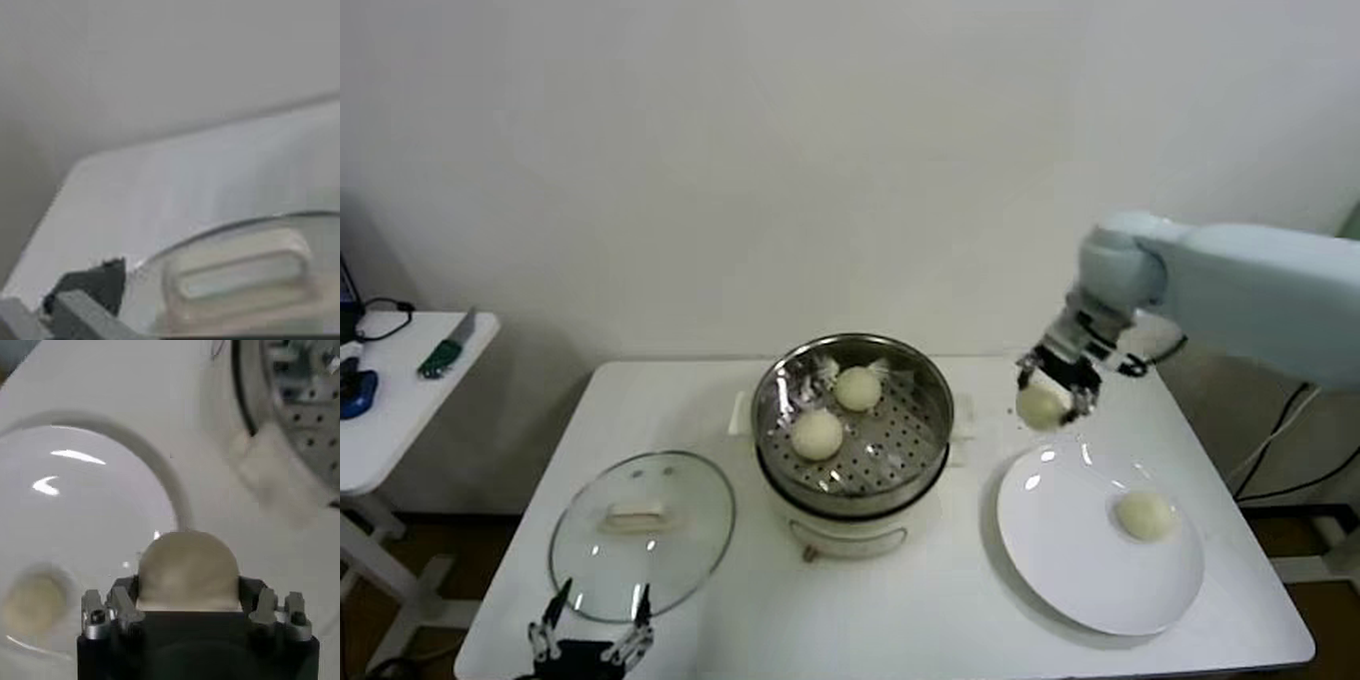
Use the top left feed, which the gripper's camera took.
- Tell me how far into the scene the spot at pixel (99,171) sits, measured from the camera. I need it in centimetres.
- 74.4 centimetres.
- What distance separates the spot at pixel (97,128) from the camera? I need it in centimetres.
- 80.5 centimetres.
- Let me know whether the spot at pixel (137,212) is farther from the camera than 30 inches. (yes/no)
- No.
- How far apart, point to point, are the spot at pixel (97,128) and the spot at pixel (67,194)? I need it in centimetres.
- 12.2 centimetres.
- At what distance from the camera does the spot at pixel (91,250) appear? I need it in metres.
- 0.583 metres.
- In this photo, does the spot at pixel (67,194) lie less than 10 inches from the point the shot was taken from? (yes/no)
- No.
